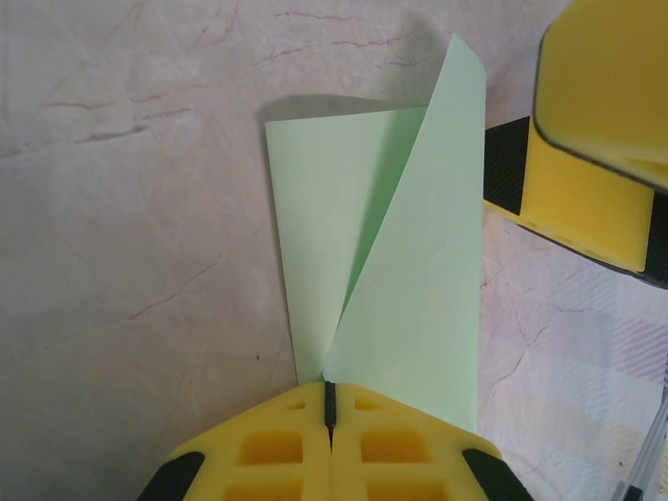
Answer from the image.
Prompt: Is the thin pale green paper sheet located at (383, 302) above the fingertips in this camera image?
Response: Yes.

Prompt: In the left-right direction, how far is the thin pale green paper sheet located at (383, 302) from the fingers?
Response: Right 1.3 centimetres.

